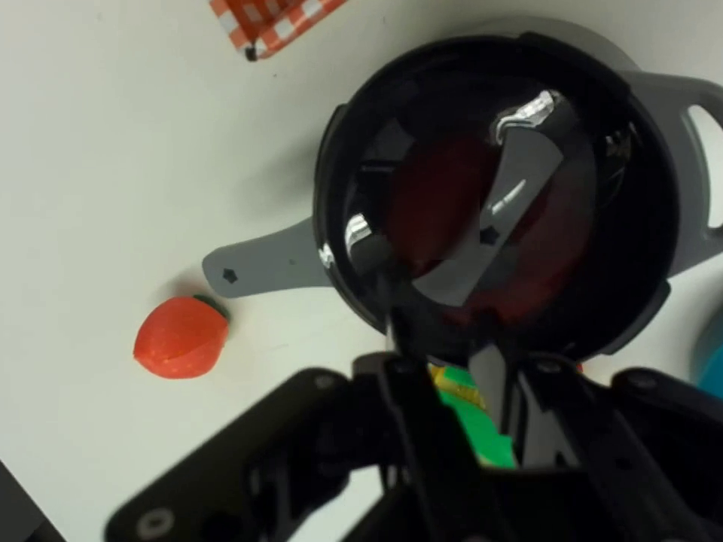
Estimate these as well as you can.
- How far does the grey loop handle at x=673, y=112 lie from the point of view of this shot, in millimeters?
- Depth: 142 mm.
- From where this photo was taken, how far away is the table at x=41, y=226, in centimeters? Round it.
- Close to 37 cm.
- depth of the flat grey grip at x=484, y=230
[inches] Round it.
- It's about 7 in away.
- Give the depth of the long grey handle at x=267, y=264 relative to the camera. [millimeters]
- The camera is 230 mm from the long grey handle at x=267, y=264.
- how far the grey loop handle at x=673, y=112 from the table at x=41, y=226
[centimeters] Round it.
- About 38 cm.
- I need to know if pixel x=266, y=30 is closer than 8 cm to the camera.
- No.
